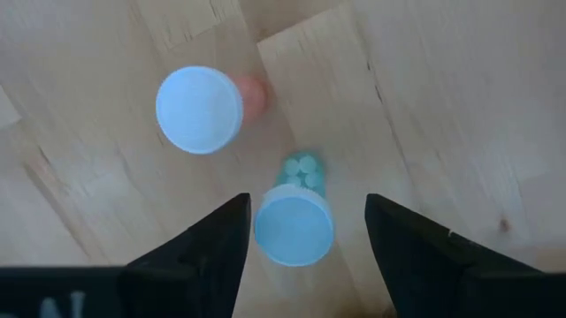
[INFO] sideways alignment to the pink bottle at [202, 108] (centimetres): left: 3
[INFO] measured fingertip distance to the green bottle at [294, 221] (centimetres): 2
[INFO] vertical fingertip jog to the pink bottle at [202, 108] in wrist frame (centimetres): up: 4
